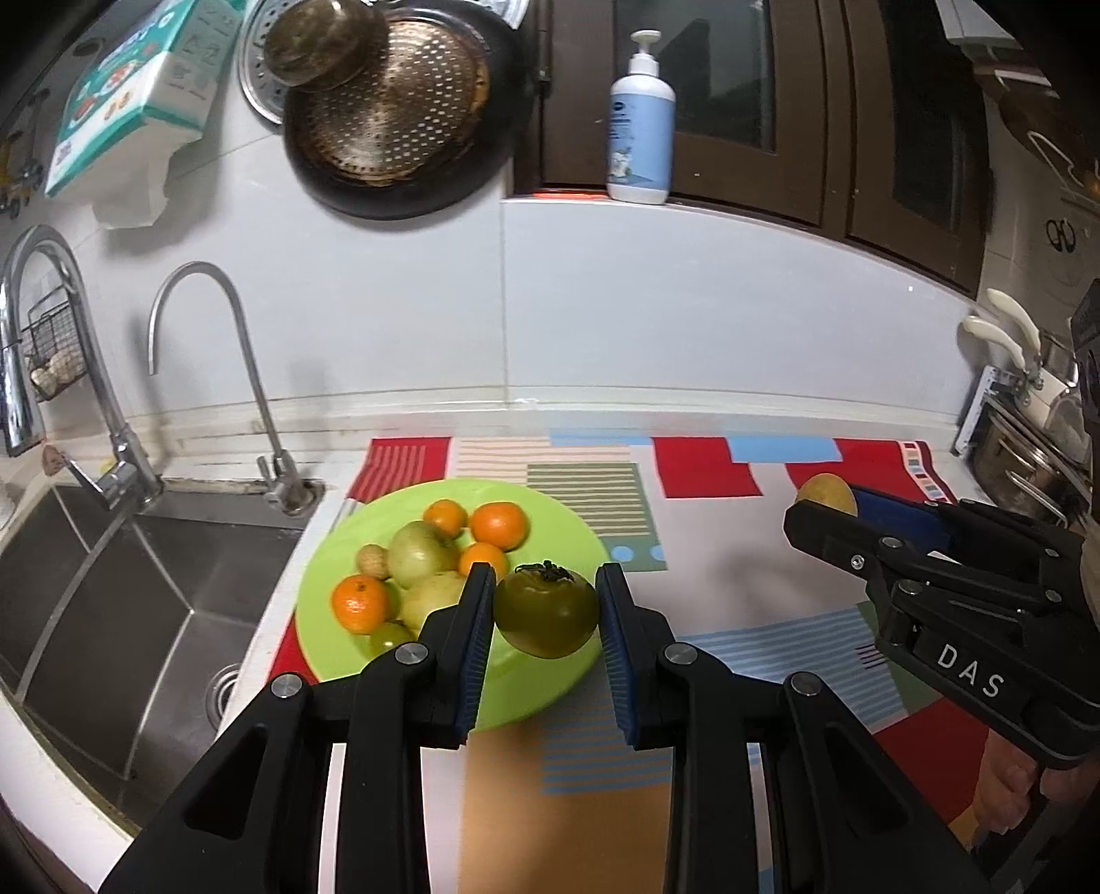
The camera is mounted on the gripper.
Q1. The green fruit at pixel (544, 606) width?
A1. approx. 1.1 inches

